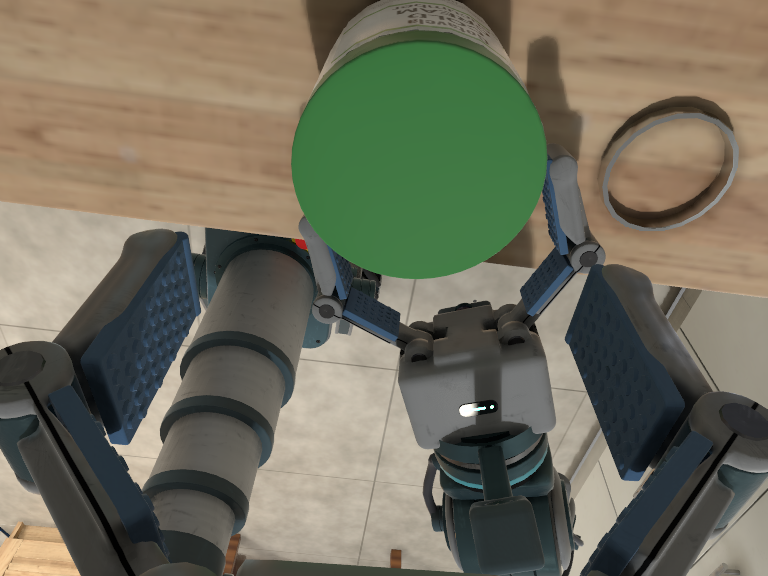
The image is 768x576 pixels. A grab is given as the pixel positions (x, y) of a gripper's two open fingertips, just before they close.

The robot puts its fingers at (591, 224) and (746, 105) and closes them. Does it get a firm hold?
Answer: Yes

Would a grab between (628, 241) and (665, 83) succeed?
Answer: Yes

